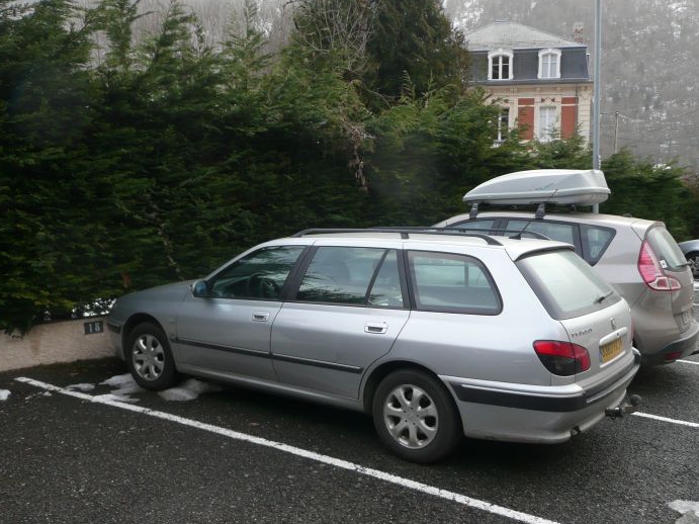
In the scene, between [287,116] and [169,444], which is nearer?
[169,444]

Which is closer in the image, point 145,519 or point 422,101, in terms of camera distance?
point 145,519

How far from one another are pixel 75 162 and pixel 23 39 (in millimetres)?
1186

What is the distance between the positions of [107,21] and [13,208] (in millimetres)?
2146

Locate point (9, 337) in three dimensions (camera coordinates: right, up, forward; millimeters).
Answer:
(-3349, -743, 6737)

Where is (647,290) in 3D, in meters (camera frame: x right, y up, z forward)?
(2.69, -0.26, 6.04)

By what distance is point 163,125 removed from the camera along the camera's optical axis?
7.54 meters

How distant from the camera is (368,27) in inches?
843

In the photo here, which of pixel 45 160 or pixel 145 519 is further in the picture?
pixel 45 160

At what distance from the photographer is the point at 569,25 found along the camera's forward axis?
218ft

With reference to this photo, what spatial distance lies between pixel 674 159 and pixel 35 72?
16.0 metres

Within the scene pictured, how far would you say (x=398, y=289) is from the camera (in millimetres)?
4685

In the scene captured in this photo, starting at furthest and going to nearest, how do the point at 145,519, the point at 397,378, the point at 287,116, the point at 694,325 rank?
the point at 287,116
the point at 694,325
the point at 397,378
the point at 145,519

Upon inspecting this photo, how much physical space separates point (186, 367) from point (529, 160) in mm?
8677

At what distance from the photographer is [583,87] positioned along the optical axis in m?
41.0

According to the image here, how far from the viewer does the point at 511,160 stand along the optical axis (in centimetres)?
1194

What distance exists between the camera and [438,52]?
2318 cm

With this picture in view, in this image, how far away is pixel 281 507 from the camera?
3.87 m

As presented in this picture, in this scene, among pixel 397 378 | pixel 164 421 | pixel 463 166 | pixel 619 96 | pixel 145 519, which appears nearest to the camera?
pixel 145 519

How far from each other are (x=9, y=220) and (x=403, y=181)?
212 inches

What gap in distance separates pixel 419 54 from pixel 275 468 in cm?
2020

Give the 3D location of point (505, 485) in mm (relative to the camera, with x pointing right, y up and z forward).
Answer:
(968, -1386, 4175)

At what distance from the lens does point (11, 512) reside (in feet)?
12.5
